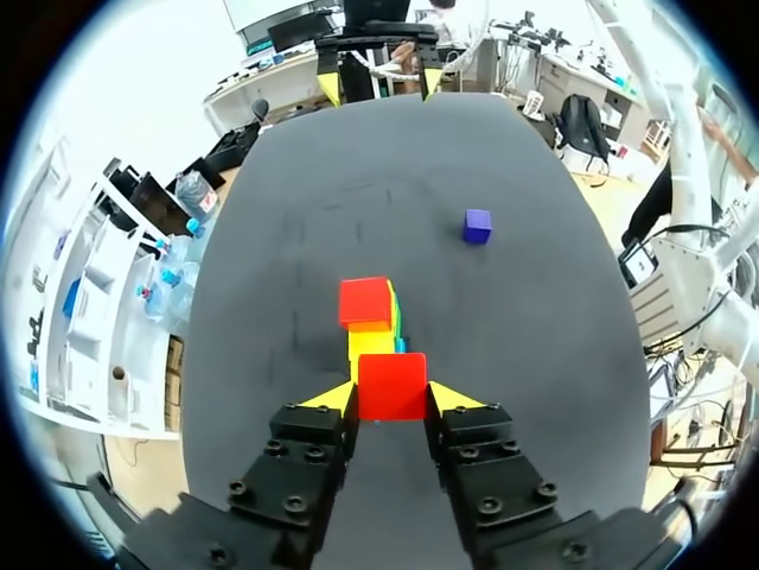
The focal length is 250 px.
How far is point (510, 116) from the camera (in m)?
0.43
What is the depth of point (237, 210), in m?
0.40
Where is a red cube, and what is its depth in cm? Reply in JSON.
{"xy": [391, 382], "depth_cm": 10.4}
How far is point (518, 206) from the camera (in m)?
0.32
